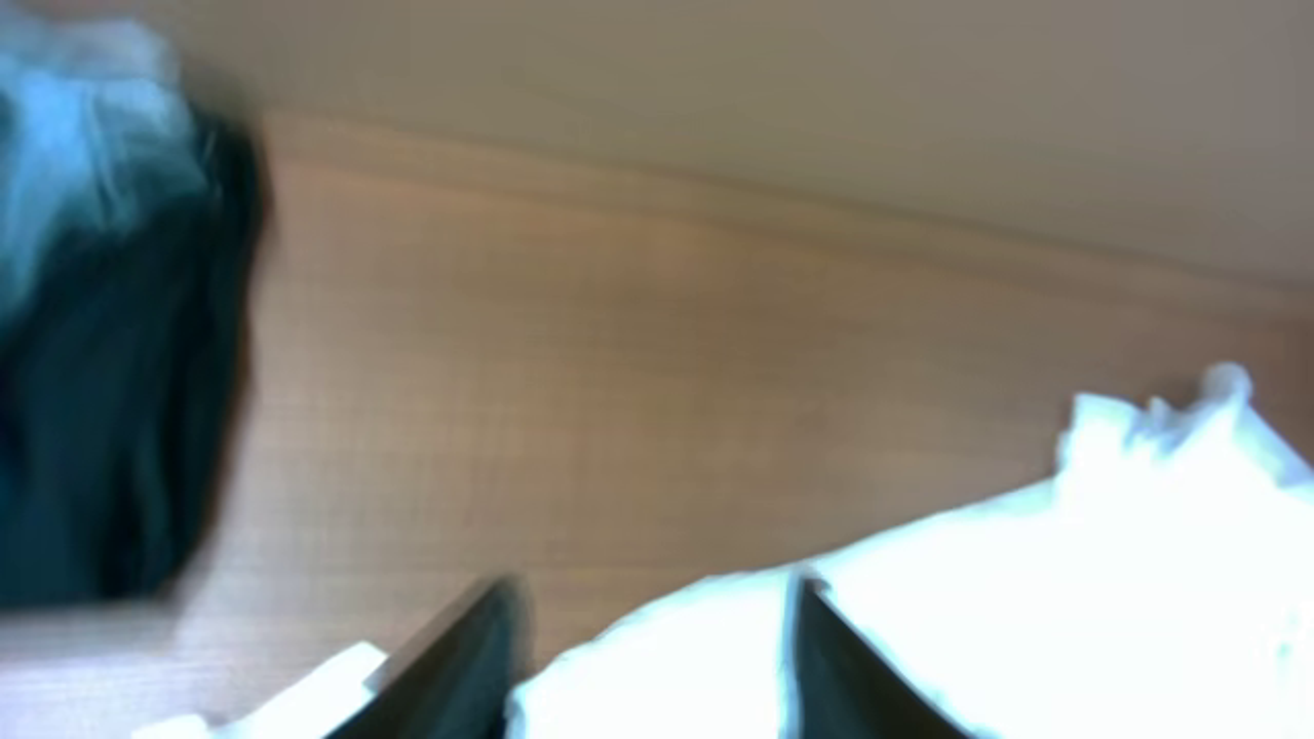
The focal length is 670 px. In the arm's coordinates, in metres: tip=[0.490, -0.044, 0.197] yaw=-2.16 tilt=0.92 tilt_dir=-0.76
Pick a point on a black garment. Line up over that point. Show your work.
Black garment: pixel (120, 331)
Spot straight below the gripper: (543, 658)
Gap right in the picture: about -0.175 m
Gap up in the picture: about 0.111 m
Picture right, in the arm's axes = (cos(yaw), sin(yaw)) = (cos(-2.16), sin(-2.16)) = (-0.556, -0.831)
Picture up, in the arm's axes = (-sin(yaw), cos(yaw)) = (0.831, -0.556)
Move = gap right * picture right + gap up * picture up = -0.175 * (-0.556, -0.831) + 0.111 * (0.831, -0.556) = (0.190, 0.084) m
Target = tip + move = (0.490, -0.044) + (0.190, 0.084) = (0.680, 0.040) m
Distance to move = sqrt(0.190^2 + 0.084^2) = 0.208 m
Lined up to begin with (within 0.02 m)? 0.208 >= 0.02, so no
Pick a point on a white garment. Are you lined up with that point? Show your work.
White garment: pixel (1089, 606)
Spot straight below the gripper: (543, 658)
Gap right in the picture: about 0.286 m
Gap up in the picture: about 0.030 m
Picture right, in the arm's axes = (cos(yaw), sin(yaw)) = (cos(-2.16), sin(-2.16)) = (-0.556, -0.831)
Picture up, in the arm's axes = (-sin(yaw), cos(yaw)) = (0.831, -0.556)
Move = gap right * picture right + gap up * picture up = 0.286 * (-0.556, -0.831) + 0.030 * (0.831, -0.556) = (-0.134, -0.254) m
Target = tip + move = (0.490, -0.044) + (-0.134, -0.254) = (0.356, -0.298) m
Distance to move = sqrt((-0.134)^2 + (-0.254)^2) = 0.287 m
Lined up (within 0.02 m)? 0.287 >= 0.02, so no
